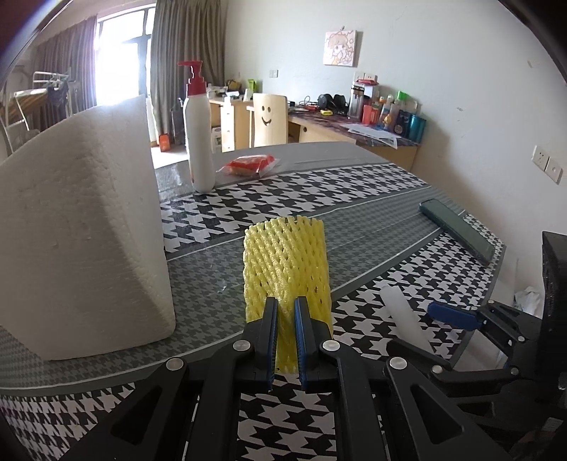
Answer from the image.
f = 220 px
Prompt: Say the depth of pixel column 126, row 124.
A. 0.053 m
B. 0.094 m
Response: B.

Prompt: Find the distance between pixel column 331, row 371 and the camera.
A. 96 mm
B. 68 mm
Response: B.

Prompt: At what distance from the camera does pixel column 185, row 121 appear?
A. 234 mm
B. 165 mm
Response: A.

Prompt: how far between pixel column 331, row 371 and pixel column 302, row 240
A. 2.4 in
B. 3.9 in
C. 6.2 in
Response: B.

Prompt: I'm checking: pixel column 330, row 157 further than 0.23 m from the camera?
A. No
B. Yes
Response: B.

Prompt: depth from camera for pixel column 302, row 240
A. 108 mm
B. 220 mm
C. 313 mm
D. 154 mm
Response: D.

